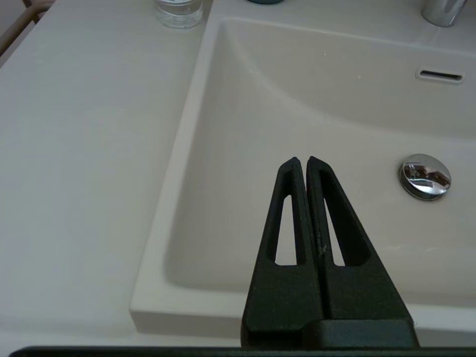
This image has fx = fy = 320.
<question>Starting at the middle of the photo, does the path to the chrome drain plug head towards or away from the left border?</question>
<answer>away from</answer>
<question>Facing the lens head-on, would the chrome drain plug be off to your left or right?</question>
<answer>left</answer>
